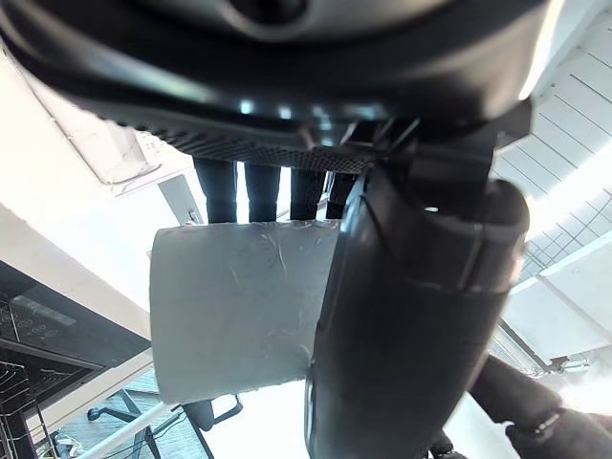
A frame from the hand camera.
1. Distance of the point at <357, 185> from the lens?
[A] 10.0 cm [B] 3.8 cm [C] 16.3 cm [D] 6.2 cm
[D] 6.2 cm
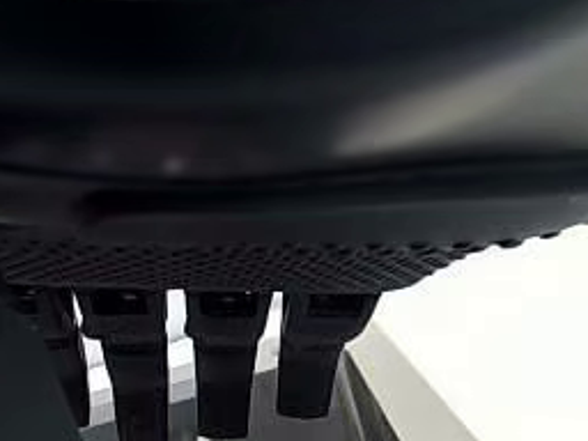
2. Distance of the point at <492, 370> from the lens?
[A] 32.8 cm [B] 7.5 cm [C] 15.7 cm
[A] 32.8 cm
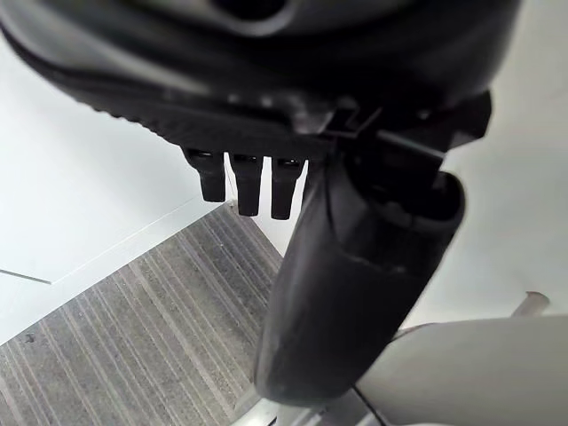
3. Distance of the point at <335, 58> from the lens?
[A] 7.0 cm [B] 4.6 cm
[B] 4.6 cm
